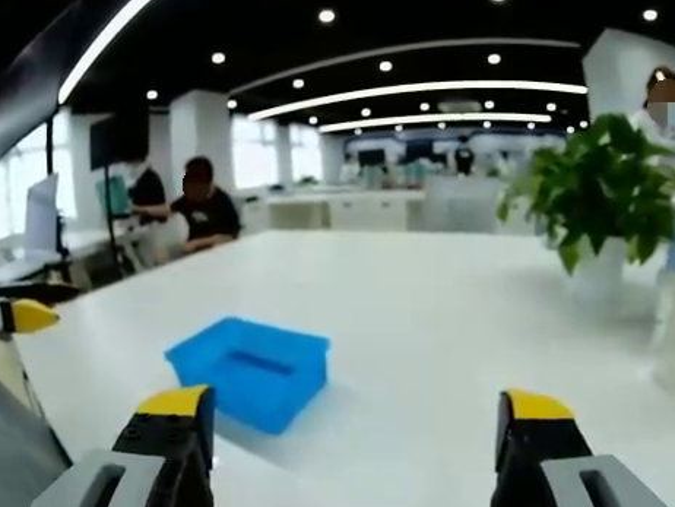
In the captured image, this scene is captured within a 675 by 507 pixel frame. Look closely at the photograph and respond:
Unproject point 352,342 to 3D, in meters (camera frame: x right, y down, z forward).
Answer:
(0.021, 0.129, 0.435)

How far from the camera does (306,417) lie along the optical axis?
11.43 inches

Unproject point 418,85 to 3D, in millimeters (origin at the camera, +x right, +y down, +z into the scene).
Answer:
(1240, -2612, 4187)

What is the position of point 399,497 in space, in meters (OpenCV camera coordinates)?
(0.045, 0.193, 0.184)

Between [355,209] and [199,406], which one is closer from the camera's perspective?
[199,406]

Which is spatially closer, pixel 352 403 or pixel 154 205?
pixel 352 403

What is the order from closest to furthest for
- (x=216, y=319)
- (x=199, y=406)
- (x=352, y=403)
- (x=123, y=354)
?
(x=199, y=406) < (x=352, y=403) < (x=123, y=354) < (x=216, y=319)

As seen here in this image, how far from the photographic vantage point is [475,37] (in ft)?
8.994

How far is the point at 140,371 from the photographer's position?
1.161ft

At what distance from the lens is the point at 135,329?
0.478 m

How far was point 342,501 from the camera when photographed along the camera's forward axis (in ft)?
0.608

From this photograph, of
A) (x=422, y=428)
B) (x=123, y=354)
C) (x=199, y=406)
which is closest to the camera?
(x=199, y=406)

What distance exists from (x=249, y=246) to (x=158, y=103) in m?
3.998

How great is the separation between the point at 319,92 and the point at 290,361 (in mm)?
5052

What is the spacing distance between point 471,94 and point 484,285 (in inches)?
201.43

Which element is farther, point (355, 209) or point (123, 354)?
point (355, 209)

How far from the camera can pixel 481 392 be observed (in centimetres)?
29.4

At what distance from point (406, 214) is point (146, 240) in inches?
87.75

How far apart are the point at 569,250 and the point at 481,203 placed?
3.806 ft

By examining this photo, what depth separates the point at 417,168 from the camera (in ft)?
16.365

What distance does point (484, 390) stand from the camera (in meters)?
0.295

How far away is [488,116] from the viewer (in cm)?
438.4

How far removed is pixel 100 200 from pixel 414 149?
15.292 feet
